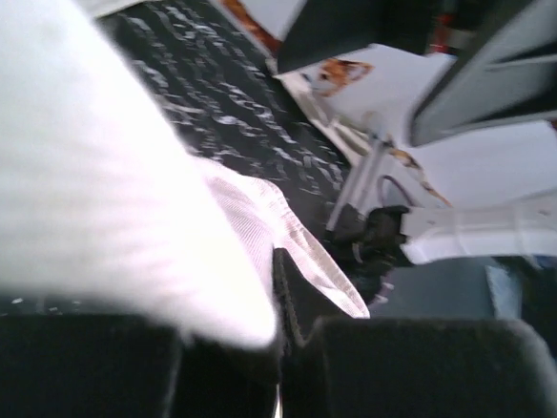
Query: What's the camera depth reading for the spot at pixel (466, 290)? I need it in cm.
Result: 81.3 cm
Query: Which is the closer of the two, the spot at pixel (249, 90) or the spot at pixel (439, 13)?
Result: The spot at pixel (439, 13)
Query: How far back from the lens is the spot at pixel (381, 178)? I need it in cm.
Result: 76.6 cm
